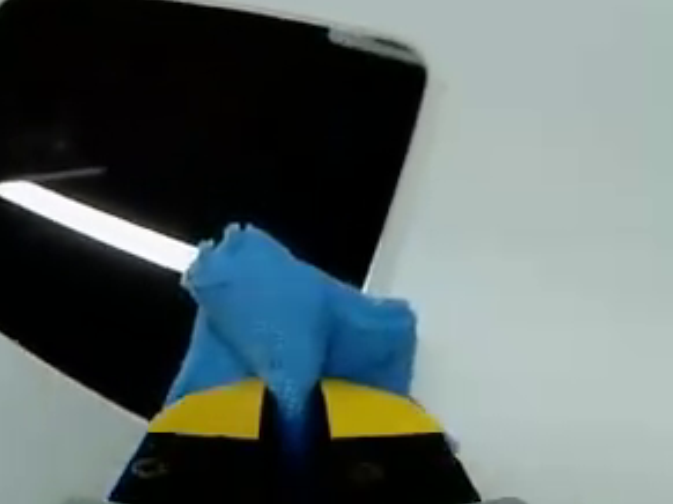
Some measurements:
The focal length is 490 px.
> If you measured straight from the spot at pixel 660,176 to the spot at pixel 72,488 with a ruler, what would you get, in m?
It comes to 0.238m.
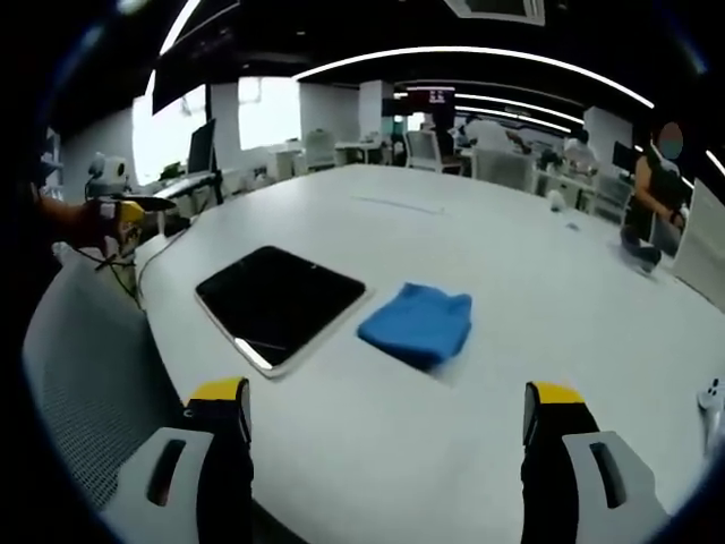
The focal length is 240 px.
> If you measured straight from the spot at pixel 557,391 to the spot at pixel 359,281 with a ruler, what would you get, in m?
It comes to 0.254m.
